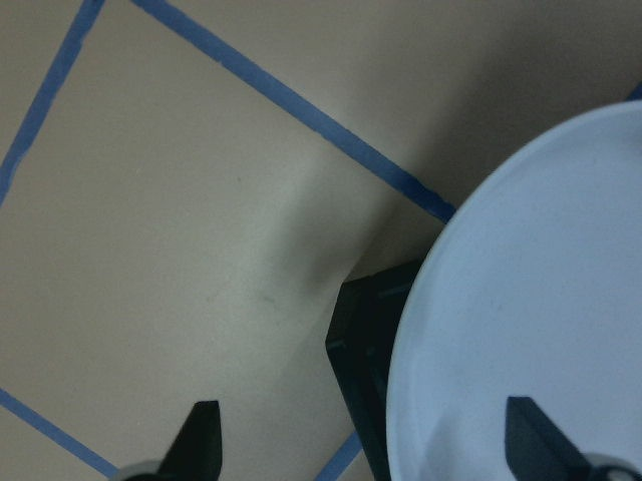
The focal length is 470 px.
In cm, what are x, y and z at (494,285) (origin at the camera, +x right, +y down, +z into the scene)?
(7.1, 1.8, 19.3)

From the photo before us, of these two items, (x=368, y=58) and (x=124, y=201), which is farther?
(x=124, y=201)

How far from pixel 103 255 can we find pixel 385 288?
149 mm

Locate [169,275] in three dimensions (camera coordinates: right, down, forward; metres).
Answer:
(-0.081, 0.017, 0.244)

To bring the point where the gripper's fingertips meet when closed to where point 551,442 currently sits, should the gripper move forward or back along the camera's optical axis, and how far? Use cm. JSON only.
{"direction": "back", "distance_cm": 4.3}

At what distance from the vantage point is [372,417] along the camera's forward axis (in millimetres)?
178

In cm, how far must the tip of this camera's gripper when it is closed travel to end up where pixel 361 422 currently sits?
2.1

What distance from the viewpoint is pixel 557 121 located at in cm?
21.0

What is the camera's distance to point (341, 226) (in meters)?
0.230

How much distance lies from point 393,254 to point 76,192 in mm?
166

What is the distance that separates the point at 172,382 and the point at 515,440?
185 mm

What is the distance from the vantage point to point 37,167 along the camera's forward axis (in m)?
0.240

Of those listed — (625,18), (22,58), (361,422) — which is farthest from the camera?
(22,58)

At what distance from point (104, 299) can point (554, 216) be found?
0.735ft

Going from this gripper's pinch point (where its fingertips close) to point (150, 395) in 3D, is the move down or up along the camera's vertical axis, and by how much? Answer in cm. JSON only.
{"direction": "down", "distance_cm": 2.8}

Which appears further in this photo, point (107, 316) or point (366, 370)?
point (107, 316)

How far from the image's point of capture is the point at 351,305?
8.11 inches

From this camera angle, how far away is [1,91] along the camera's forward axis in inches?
9.19

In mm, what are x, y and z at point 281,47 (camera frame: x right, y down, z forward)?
(-20, -91, 216)

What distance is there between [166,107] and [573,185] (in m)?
0.186

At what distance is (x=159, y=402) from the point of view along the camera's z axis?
0.853ft

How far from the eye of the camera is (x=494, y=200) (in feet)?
0.583

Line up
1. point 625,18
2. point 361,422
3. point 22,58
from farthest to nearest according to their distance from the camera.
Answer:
point 22,58 > point 625,18 > point 361,422

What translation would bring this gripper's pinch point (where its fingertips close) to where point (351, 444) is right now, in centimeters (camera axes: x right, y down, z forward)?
(0.3, 5.3, 9.3)

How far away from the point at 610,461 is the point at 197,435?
18.4 cm

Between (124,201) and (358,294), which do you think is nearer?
(358,294)

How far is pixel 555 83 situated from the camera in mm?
207
